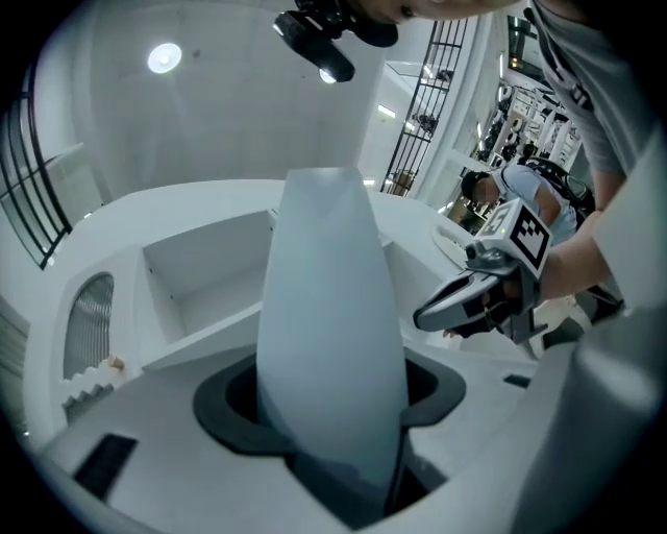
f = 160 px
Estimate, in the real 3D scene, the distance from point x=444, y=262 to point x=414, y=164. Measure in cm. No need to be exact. 389
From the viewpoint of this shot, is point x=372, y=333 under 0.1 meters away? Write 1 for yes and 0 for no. 1
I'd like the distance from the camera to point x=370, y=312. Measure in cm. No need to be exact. 8
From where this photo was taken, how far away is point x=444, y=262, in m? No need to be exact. 0.97
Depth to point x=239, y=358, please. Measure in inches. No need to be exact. 3
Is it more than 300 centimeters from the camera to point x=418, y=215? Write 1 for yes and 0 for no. 0
